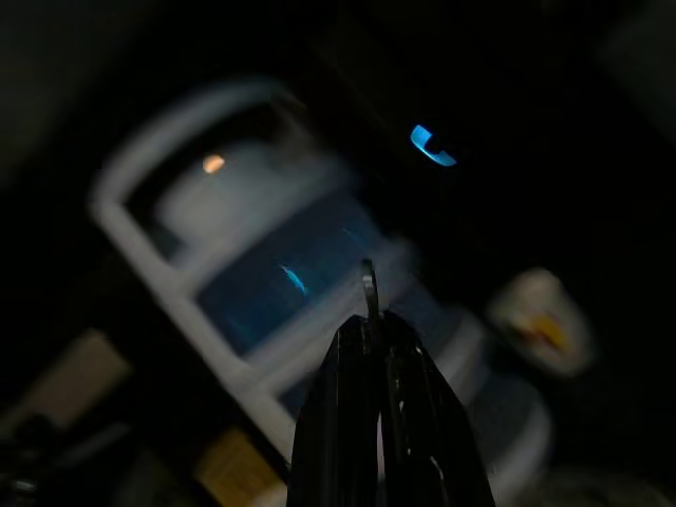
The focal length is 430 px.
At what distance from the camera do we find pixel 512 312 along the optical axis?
1.525 feet

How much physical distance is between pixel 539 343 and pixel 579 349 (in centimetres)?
3.8

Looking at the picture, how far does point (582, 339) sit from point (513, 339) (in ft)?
0.222

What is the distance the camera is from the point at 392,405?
77 mm

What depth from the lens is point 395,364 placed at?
0.084m

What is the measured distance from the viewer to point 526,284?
45.8cm

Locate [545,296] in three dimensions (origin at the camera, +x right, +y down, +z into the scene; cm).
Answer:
(21.4, 4.6, 45.1)

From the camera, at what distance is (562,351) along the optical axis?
1.477 feet

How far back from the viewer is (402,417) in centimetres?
7.4

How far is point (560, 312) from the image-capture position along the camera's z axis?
17.77 inches

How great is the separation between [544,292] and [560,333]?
0.046 m

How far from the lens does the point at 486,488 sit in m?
0.067

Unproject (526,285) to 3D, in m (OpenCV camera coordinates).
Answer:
(0.196, 0.036, 0.457)

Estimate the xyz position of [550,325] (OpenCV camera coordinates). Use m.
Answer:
(0.220, 0.078, 0.452)

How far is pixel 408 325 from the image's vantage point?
0.094m
